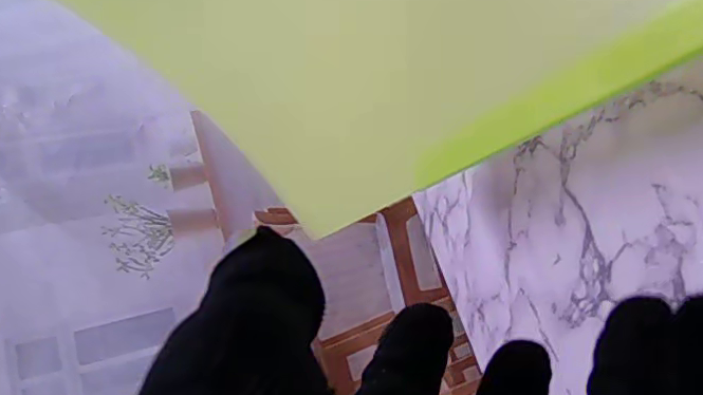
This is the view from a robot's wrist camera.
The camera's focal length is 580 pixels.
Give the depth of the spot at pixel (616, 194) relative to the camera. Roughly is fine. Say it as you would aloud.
Twenty-three centimetres
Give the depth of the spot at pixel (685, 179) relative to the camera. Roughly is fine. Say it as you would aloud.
Nineteen centimetres
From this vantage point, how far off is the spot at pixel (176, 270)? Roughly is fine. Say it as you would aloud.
Sixty-five centimetres
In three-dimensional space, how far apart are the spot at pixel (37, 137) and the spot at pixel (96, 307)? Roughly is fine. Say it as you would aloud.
Twenty-one centimetres
